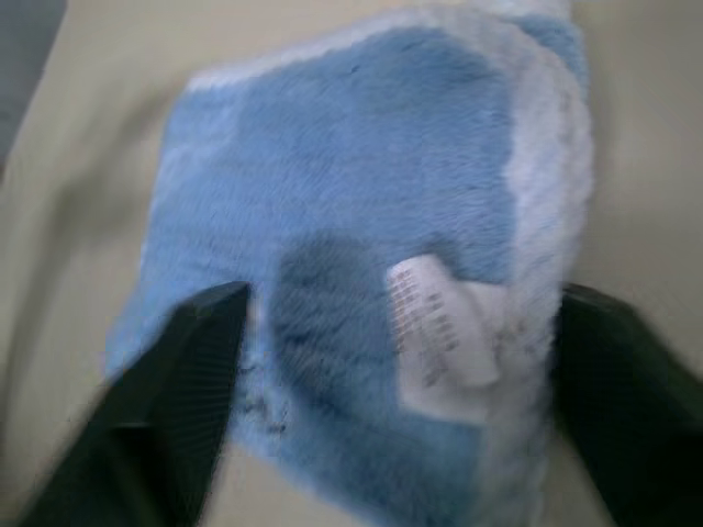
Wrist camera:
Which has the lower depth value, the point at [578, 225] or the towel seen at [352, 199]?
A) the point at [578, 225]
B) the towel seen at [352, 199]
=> A
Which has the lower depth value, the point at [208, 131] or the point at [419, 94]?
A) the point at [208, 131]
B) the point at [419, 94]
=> B
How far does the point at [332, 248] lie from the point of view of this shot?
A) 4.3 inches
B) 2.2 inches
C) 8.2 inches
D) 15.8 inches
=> A
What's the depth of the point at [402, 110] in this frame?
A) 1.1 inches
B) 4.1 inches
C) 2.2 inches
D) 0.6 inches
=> B
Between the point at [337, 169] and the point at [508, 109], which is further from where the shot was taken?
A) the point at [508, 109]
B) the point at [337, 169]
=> B
